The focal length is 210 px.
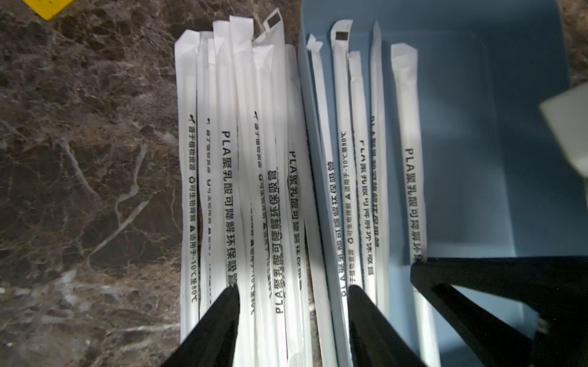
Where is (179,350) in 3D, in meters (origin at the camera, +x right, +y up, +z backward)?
(-0.032, -0.048, -0.061)

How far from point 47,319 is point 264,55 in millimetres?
202

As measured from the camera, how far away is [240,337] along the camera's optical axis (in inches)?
5.20

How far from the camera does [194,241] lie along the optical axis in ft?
0.436

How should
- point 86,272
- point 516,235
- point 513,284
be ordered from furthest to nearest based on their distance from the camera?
1. point 516,235
2. point 86,272
3. point 513,284

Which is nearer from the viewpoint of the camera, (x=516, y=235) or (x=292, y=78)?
(x=292, y=78)

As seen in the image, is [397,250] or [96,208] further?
[397,250]

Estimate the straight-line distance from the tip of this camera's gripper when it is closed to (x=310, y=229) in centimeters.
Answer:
5.4

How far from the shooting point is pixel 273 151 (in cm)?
13.7

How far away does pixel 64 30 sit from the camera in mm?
128

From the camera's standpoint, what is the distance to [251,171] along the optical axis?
0.134 m

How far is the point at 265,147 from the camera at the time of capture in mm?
137

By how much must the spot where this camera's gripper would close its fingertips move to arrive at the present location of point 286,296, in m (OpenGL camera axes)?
(-0.002, -0.025, -0.044)

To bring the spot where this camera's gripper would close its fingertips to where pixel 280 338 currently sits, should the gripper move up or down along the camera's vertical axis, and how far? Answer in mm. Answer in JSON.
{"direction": "down", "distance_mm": 50}

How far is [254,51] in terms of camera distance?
13.6 cm

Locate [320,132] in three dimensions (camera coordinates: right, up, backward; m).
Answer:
(0.022, 0.030, -0.144)

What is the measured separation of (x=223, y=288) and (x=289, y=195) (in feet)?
0.227

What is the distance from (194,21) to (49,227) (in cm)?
15.2

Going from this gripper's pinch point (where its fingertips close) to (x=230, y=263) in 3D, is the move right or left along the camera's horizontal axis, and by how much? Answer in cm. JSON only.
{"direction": "left", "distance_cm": 3.7}

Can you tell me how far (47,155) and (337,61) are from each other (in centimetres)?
19.3

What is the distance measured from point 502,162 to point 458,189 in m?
0.046

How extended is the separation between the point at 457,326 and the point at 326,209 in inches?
3.38

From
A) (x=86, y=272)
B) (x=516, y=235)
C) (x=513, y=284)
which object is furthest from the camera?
(x=516, y=235)

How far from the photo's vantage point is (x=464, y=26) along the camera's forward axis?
0.513 feet

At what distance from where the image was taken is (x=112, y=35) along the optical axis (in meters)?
0.132

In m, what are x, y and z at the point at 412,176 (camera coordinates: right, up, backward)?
(0.084, 0.001, -0.139)
